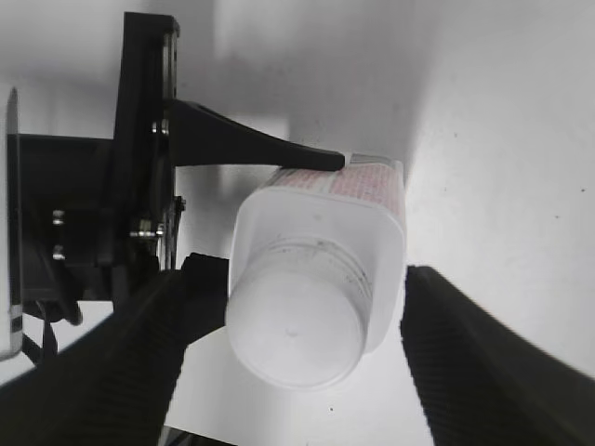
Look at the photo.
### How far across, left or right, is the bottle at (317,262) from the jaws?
right 0.6 cm

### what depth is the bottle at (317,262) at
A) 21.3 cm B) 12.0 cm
B

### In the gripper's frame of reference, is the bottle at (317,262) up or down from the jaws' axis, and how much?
up 1.0 cm

